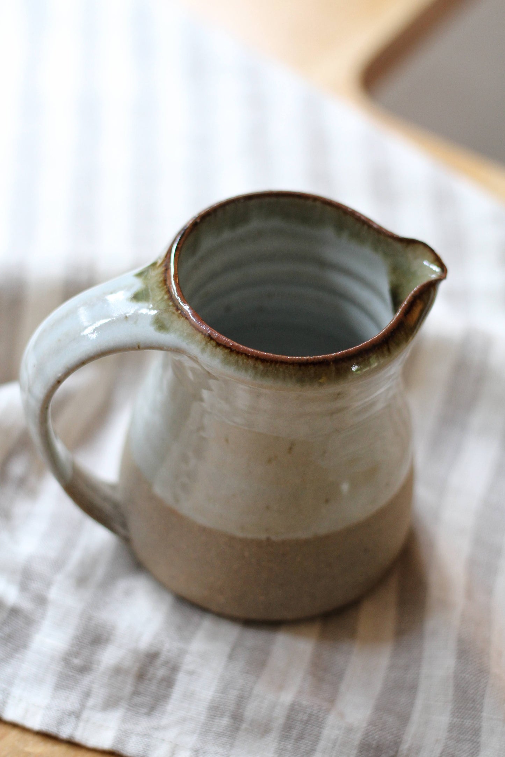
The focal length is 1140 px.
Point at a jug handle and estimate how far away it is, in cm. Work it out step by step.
Pixel: (72, 351)
Opposite edges: (67, 492), (101, 285)
Size in pixels = √((101 − 67)² + (492 − 285)²) = 210 px
True size ≈ 6.1 cm
Distance from the camera = focal length × true size / size in pixels = 1140 × 6.1 / 210 = 33.1 cm
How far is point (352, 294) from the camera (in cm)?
37.9
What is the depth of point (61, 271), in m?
0.47
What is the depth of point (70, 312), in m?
0.33
